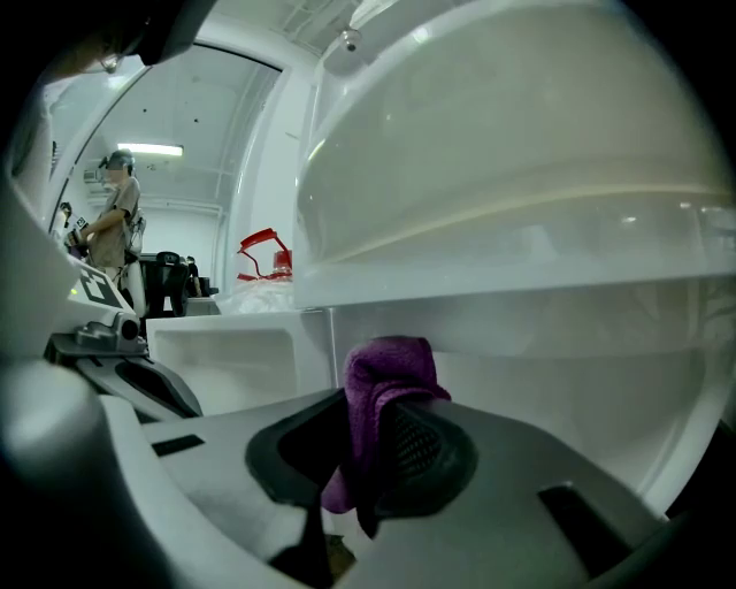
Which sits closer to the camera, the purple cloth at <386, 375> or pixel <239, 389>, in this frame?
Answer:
purple cloth at <386, 375>
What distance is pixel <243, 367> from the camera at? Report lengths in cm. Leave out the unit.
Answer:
17.3
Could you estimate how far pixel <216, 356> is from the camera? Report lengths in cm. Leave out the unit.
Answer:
17.2
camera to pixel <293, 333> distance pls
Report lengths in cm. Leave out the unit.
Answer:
13.8
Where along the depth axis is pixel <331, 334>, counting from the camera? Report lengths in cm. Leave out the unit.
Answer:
13.9
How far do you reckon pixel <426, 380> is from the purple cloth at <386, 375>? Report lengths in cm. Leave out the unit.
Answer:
2.2
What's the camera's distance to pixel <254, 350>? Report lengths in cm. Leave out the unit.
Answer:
17.0
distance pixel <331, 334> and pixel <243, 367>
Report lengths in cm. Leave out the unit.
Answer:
13.6
